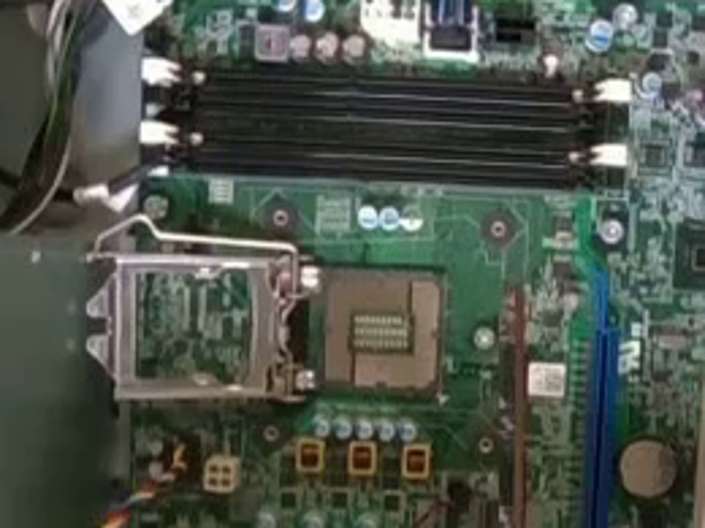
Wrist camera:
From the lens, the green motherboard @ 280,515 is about 373 mm away.
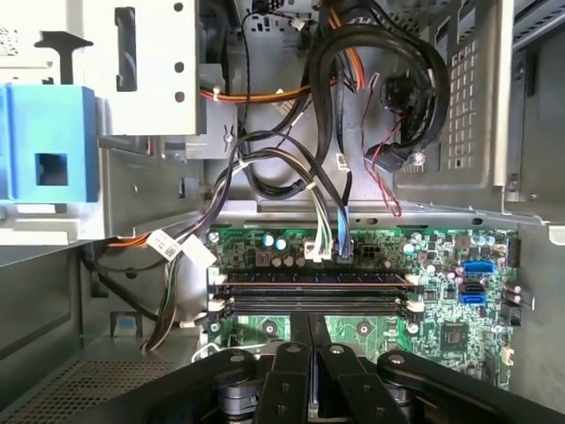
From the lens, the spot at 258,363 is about 111 mm away.
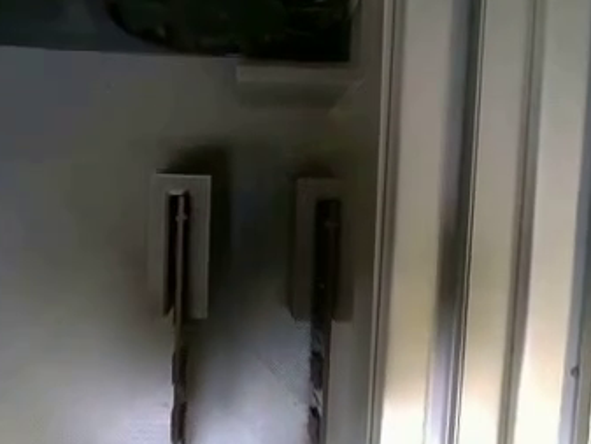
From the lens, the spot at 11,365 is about 185 mm away.
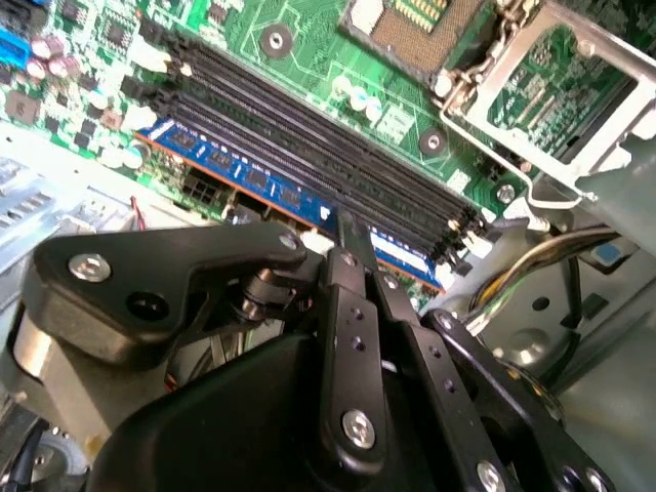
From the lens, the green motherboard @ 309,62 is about 155 mm away.
